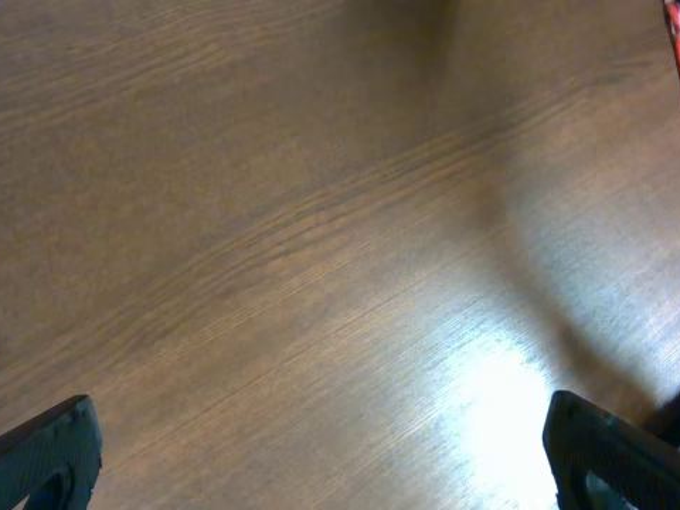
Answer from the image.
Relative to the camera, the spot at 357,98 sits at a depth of 39.8 centimetres.
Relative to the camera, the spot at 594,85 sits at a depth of 48.4 centimetres.
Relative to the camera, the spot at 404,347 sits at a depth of 38.3 centimetres.
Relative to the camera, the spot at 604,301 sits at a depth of 45.4 centimetres.
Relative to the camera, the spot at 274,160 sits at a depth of 36.8 centimetres.
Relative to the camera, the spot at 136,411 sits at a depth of 31.5 centimetres.
